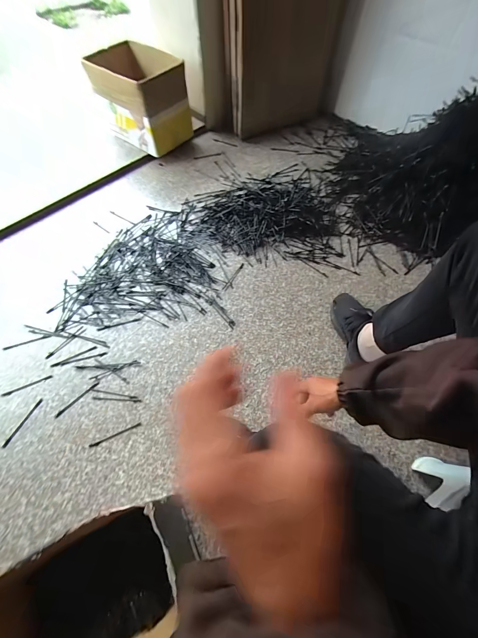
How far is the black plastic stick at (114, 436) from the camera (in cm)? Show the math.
Edges: (88, 447), (141, 423)
Physical size ≈ 13.1 cm
Size in pixels = √((141 − 88)² + (447 − 423)²) = 58 px
Focal length ≈ 280 px
Distance = focal length × physical size / size in pixels = 280 × 13.1 / 58 = 63.2 cm
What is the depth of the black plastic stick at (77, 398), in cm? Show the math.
Edges: (54, 417), (99, 382)
Physical size ≈ 13.6 cm
Size in pixels = √((99 − 54)² + (417 − 382)²) = 57 px
Distance = focal length × physical size / size in pixels = 280 × 13.6 / 57 = 66.8 cm
